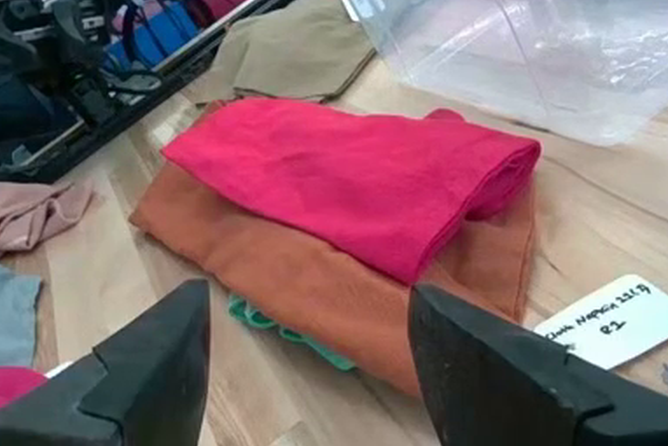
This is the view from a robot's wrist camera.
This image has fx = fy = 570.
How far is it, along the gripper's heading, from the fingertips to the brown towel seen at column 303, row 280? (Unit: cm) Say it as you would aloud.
fifteen centimetres
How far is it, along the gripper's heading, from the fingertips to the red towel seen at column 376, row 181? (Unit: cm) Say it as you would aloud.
nineteen centimetres
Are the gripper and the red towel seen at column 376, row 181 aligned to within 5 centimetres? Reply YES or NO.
NO
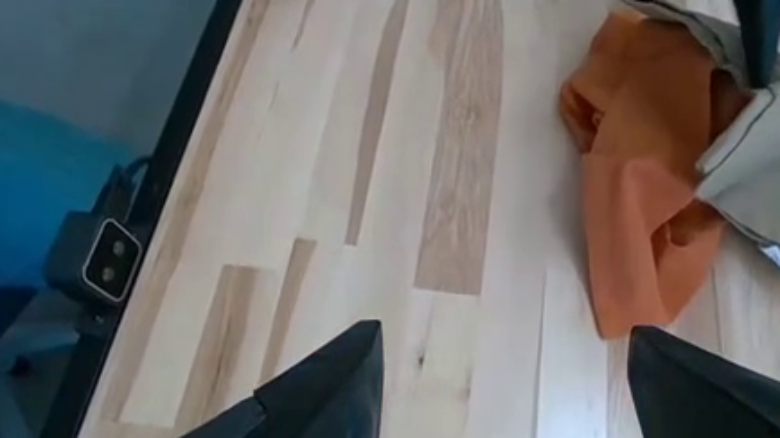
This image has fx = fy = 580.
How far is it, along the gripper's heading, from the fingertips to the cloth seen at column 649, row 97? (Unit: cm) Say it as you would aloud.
thirty-two centimetres
